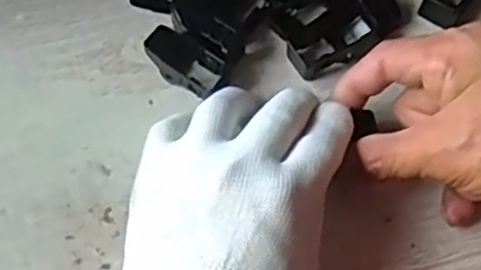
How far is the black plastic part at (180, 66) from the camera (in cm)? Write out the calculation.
Endpoints: (152, 31), (220, 88)
Real size ≈ 5.0 cm
Size in pixels = √((220 - 152)² + (88 - 31)²) = 89 px
Focal length ≈ 690 px
Depth = focal length · real size / size in pixels = 690 · 5.0 / 89 = 38.8 cm
